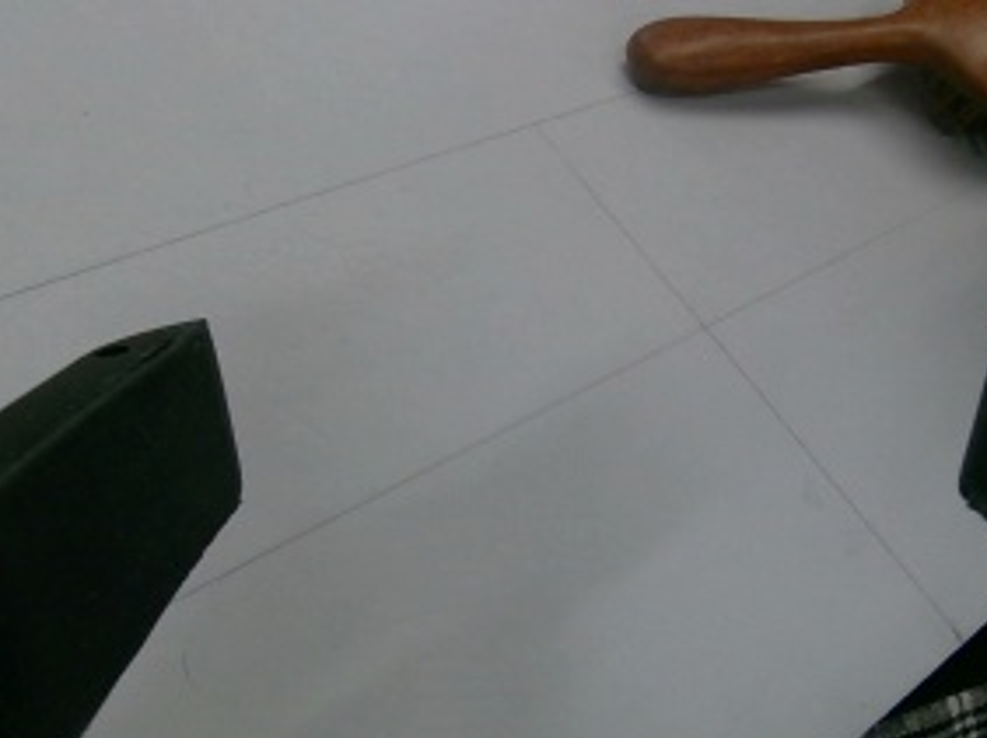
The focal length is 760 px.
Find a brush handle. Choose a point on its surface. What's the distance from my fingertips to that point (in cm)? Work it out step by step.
Where the fingertips would meet: at (579, 387), depth ≈ 10.8 cm
Brush handle: at (691, 54), depth ≈ 26.1 cm
Ahead = object depth - fingertip depth = 26.1 - 10.8 = 15.3 cm
Right of the fingertips ≈ 4.5 cm
Down from the fingertips ≈ -12.2 cm
Distance = √(ahead² + right² + down²) = √(15.3² + 4.5² + (-12.2)²) = 20.1 cm
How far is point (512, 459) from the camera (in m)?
0.19
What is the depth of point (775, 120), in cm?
27.8
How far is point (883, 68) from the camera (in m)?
0.31
